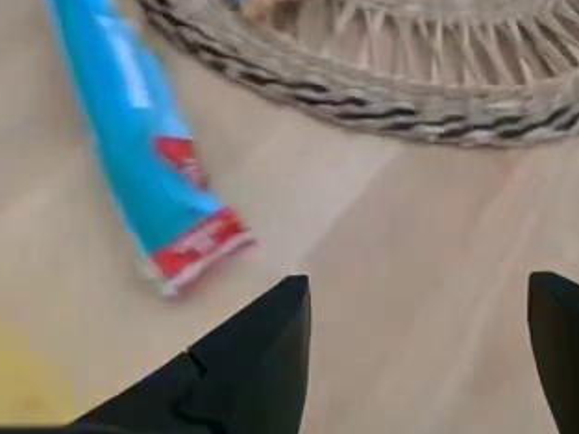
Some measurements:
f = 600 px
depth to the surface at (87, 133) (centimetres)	23.5
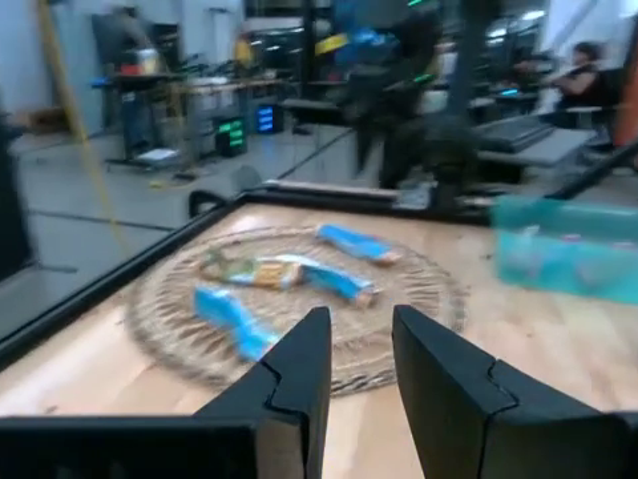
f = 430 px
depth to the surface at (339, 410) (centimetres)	33.2
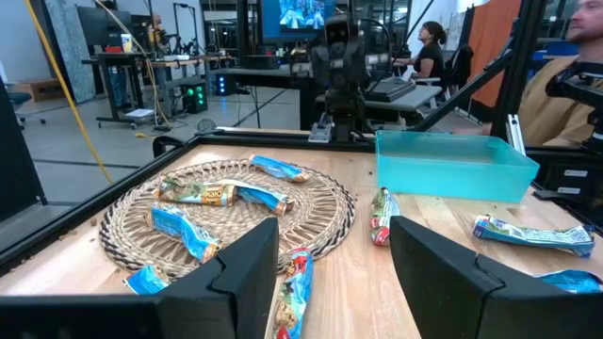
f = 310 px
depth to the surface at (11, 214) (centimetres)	204.1
